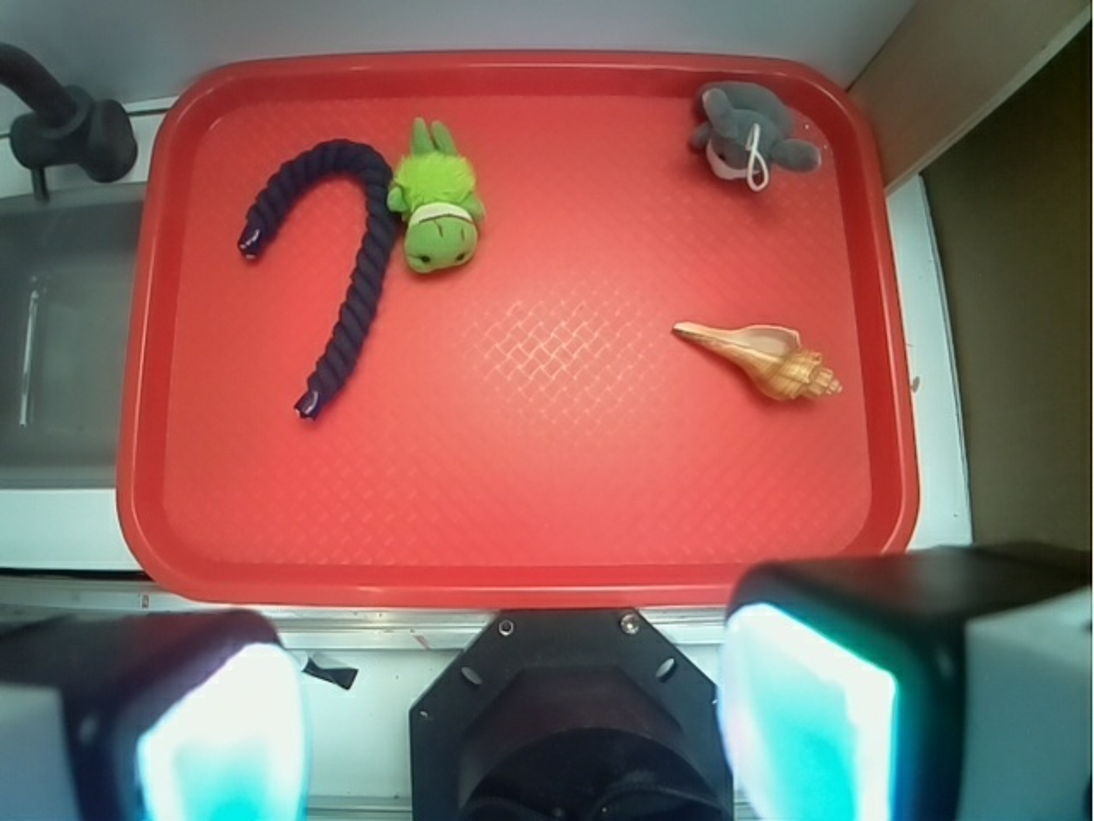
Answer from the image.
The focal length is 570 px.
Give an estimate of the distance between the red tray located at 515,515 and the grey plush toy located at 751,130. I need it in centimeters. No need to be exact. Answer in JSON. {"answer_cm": 23}
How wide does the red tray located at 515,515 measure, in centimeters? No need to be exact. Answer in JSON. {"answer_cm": 40}
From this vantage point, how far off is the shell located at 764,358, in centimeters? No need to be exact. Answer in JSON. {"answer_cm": 28}
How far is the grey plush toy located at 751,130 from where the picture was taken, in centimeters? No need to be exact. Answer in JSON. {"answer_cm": 27}
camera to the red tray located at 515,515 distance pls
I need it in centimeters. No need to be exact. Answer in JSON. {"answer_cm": 28}
